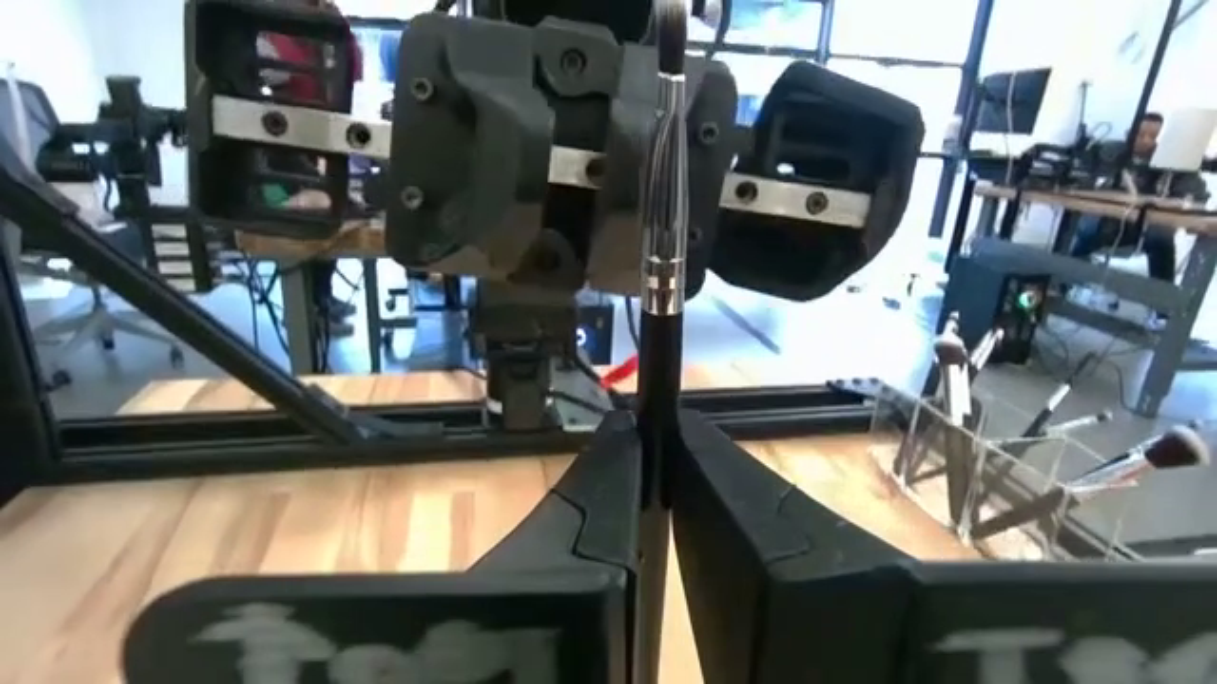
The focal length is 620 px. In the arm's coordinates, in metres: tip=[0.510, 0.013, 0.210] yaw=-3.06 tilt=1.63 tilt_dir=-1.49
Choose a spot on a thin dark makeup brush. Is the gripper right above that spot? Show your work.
Thin dark makeup brush: pixel (662, 227)
Spot straight below the gripper: (664, 439)
Gap right in the image ≈ -0.002 m
Gap up in the image ≈ -0.005 m (as if seen from straight overhead; perspective puts the point's pixel above the landing spot)
Image right, in the arm's axes = (cos(yaw), sin(yaw)) = (cos(-3.06), sin(-3.06)) = (-0.997, -0.082)
Image up, in the arm's axes = (-sin(yaw), cos(yaw)) = (0.082, -0.997)
Move = gap right * image right + gap up * image up = -0.002 * (-0.997, -0.082) + (-0.005) * (0.082, -0.997) = (0.002, 0.005) m
Target = tip + move = (0.510, 0.013) + (0.002, 0.005) = (0.512, 0.018) m
Length of the move = sqrt(0.002^2 + 0.005^2) = 0.005 m
Lined up (within 0.02 m)? 0.005 < 0.02, so yes
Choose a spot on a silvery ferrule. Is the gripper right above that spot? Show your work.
Silvery ferrule: pixel (662, 285)
Spot straight below the gripper: (664, 439)
Gap right in the image ≈ -0.002 m
Gap up in the image ≈ -0.004 m
Image right, in the arm's axes = (cos(yaw), sin(yaw)) = (cos(-3.06), sin(-3.06)) = (-0.997, -0.082)
Image up, in the arm's axes = (-sin(yaw), cos(yaw)) = (0.082, -0.997)
Move = gap right * image right + gap up * image up = -0.002 * (-0.997, -0.082) + (-0.004) * (0.082, -0.997) = (0.002, 0.004) m
Target = tip + move = (0.510, 0.013) + (0.002, 0.004) = (0.512, 0.017) m
Length of the move = sqrt(0.002^2 + 0.004^2) = 0.004 m
Lined up (within 0.02 m)? 0.004 < 0.02, so yes
